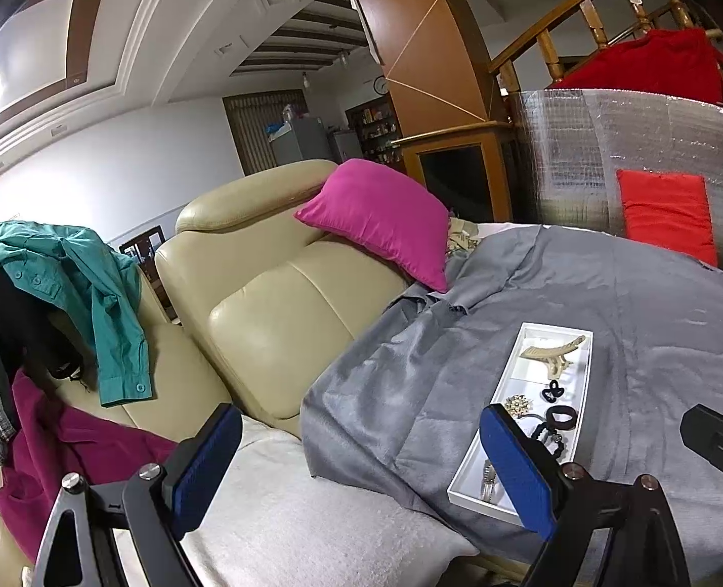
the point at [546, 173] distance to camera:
1038 mm
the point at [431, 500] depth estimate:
358 mm
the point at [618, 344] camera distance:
430 mm
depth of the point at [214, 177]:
3674 mm
